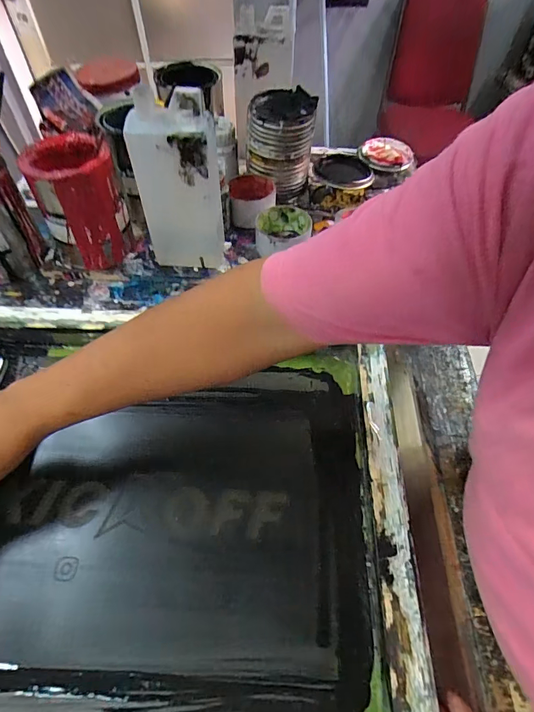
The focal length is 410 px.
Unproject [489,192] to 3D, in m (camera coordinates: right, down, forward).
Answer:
(0.111, -0.082, 0.203)

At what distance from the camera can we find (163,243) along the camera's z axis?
565 mm

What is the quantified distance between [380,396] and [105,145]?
461 millimetres

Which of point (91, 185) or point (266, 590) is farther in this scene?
point (91, 185)

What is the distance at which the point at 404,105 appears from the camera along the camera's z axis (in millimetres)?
2221

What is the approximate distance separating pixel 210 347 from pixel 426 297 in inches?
6.52

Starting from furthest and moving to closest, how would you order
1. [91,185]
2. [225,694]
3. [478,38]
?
[478,38]
[91,185]
[225,694]

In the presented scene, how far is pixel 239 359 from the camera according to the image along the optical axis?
33.4 cm

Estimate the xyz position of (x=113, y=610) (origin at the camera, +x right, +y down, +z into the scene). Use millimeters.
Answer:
(-133, 221, 353)

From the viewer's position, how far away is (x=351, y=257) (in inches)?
10.13

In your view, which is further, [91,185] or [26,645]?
[91,185]

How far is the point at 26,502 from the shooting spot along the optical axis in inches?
16.16

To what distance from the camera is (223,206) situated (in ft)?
1.962

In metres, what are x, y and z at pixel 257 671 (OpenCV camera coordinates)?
(-0.008, 0.259, 0.333)

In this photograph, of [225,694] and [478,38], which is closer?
[225,694]

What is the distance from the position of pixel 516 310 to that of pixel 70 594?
415 millimetres

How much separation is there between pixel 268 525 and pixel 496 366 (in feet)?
0.842

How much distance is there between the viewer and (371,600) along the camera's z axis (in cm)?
35.3

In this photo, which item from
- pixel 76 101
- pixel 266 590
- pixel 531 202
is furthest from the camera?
pixel 76 101

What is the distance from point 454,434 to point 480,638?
192mm

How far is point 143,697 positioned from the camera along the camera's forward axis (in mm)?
318

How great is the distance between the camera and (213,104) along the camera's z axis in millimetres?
662

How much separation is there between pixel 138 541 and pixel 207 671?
0.402ft
